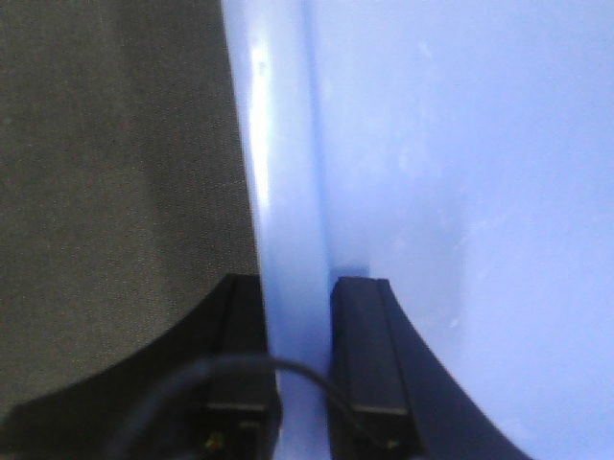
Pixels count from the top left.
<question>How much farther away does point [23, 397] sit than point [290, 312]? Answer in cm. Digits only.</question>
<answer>18.3</answer>
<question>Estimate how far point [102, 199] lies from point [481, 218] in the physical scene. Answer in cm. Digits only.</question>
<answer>21.1</answer>
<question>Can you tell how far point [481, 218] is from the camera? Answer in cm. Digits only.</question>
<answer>14.4</answer>
